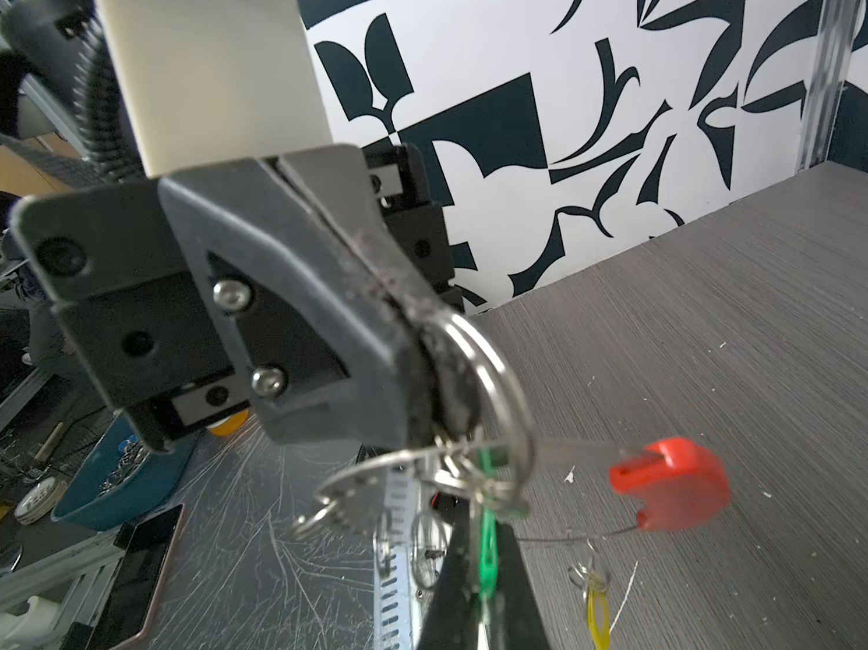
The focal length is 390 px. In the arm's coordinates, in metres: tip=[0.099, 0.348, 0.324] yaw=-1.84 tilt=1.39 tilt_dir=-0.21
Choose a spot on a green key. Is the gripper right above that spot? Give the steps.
Green key: at (489, 548)
Going straight down, the gripper lands: below the picture
Offset right in the picture ≈ 0.007 m
Offset up in the picture ≈ -0.006 m (measured in the arm's xy plane; from this camera angle, the point appears above the landing spot)
Picture right, in the arm's axes = (cos(yaw), sin(yaw)) = (cos(-1.84), sin(-1.84)) = (-0.266, -0.964)
Picture up, in the arm's axes = (-sin(yaw), cos(yaw)) = (0.964, -0.266)
Move = offset right · picture right + offset up · picture up = 0.007 · (-0.266, -0.964) + (-0.006) · (0.964, -0.266) = (-0.008, -0.005) m
New position = tip + move = (0.099, 0.348) + (-0.008, -0.005) = (0.091, 0.343) m
Distance to move = √((-0.008)² + (-0.005)²) = 0.009 m
Lined up (within 0.02 m)? 0.009 < 0.02, so yes
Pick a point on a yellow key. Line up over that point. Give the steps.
Yellow key: at (597, 611)
Going straight down, the gripper lands: below the picture
Offset right in the picture ≈ 0.003 m
Offset up in the picture ≈ 0.078 m
Picture right, in the arm's axes = (cos(yaw), sin(yaw)) = (cos(-1.84), sin(-1.84)) = (-0.266, -0.964)
Picture up, in the arm's axes = (-sin(yaw), cos(yaw)) = (0.964, -0.266)
Move = offset right · picture right + offset up · picture up = 0.003 · (-0.266, -0.964) + 0.078 · (0.964, -0.266) = (0.074, -0.024) m
New position = tip + move = (0.099, 0.348) + (0.074, -0.024) = (0.173, 0.324) m
Distance to move = √(0.074² + (-0.024)²) = 0.078 m
Already lined up (within 0.02 m)? 0.078 ≥ 0.02, so no
